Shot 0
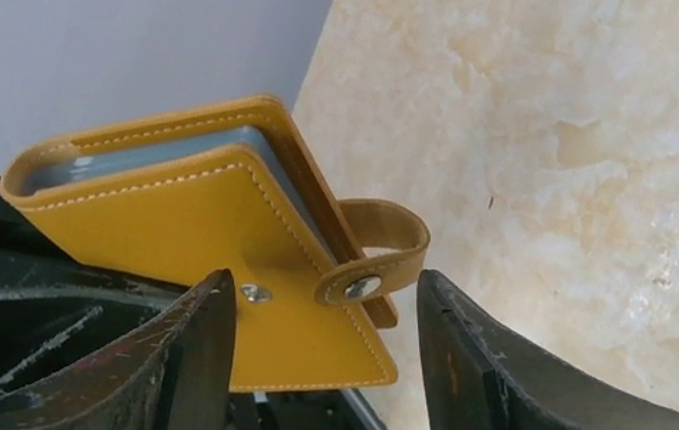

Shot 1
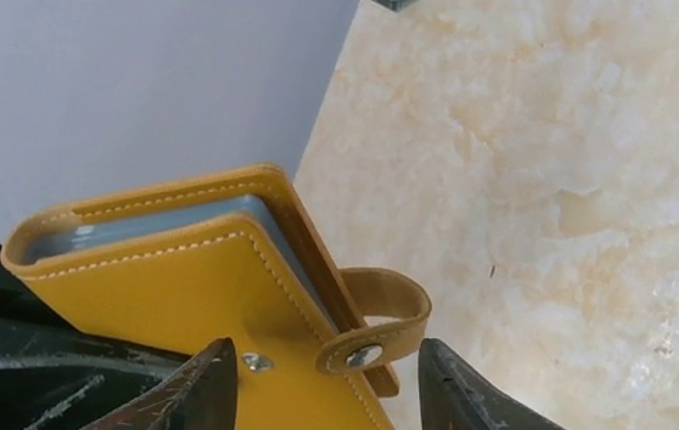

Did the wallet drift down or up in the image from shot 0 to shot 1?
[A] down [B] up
[A] down
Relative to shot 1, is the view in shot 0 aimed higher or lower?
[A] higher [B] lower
[B] lower
